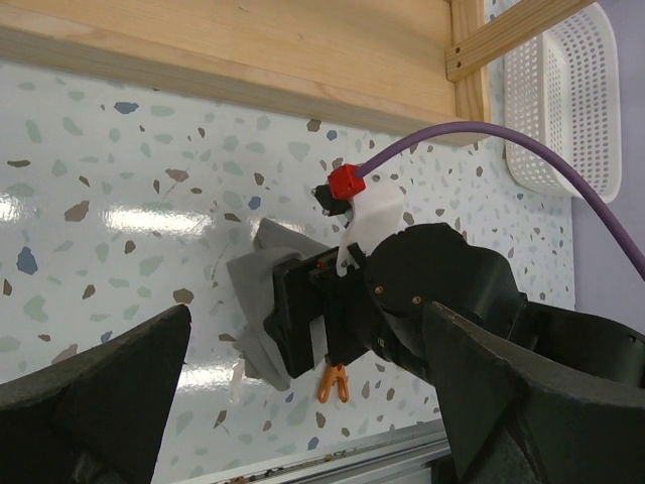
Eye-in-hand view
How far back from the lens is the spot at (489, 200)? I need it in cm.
62.0
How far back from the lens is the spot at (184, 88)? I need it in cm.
36.5
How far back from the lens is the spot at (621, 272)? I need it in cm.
69.0
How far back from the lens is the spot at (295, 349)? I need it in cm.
31.1
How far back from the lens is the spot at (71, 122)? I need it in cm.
32.8
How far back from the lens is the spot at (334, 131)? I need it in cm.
47.1
